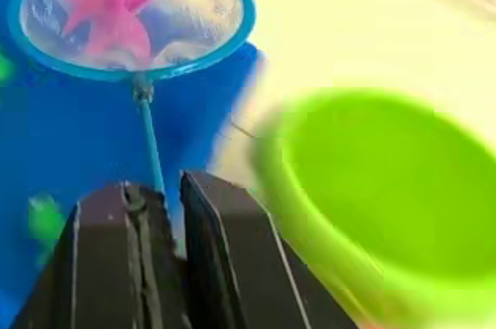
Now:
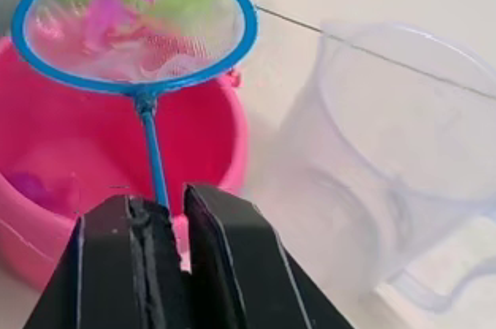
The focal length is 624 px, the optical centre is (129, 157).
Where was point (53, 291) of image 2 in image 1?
on the gripper
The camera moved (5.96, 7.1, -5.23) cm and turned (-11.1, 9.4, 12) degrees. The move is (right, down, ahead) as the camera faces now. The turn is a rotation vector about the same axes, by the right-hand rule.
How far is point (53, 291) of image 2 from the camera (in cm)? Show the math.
Same point in image 1: it moves with the camera, so can't triangulate
Depth by eye: about 6.9 cm
